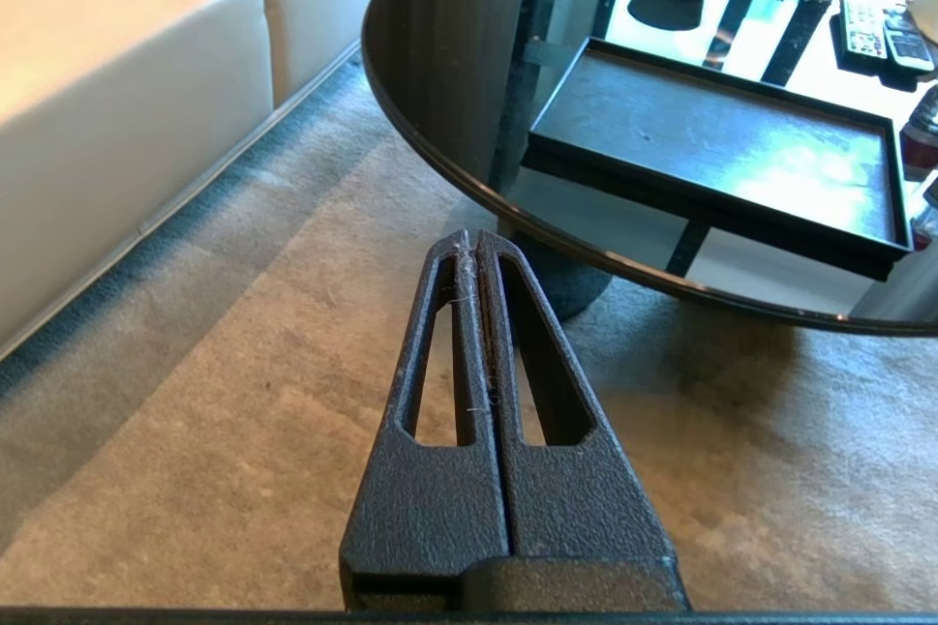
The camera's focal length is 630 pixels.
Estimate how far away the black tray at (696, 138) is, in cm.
62.1
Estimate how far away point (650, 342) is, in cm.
106.5
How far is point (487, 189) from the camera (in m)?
0.594
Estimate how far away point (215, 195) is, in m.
1.254
